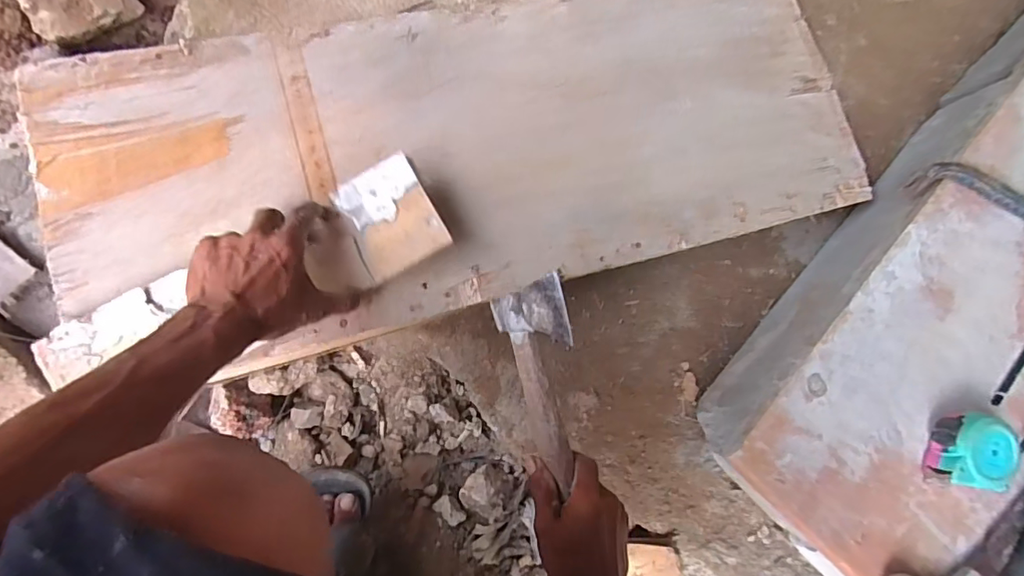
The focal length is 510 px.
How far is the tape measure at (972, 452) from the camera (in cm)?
52.9
